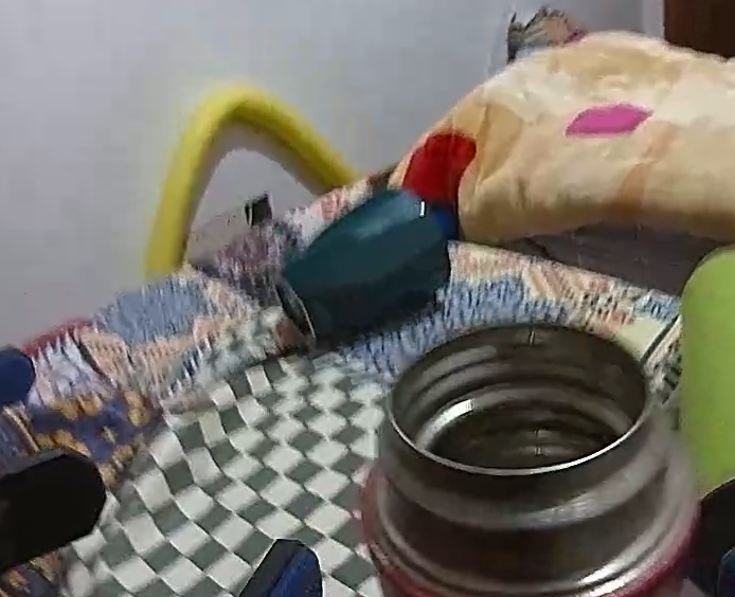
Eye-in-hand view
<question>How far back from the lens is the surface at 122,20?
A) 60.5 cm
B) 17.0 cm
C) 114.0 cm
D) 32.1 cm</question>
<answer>C) 114.0 cm</answer>
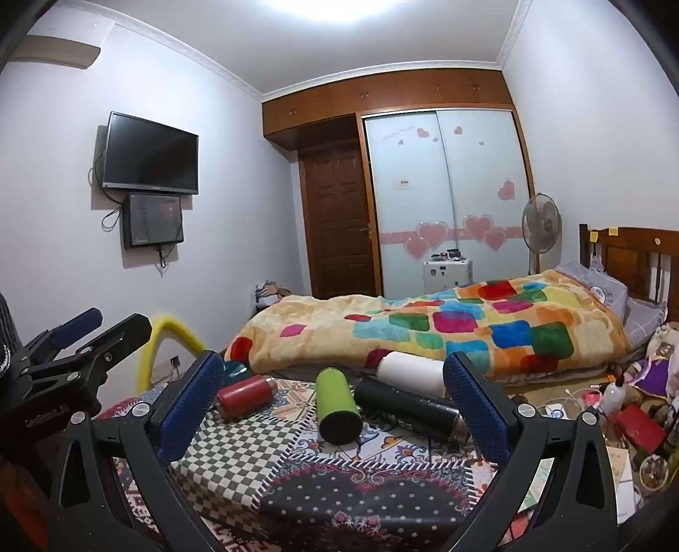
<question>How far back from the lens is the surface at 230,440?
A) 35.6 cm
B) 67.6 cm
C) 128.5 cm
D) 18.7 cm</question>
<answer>A) 35.6 cm</answer>
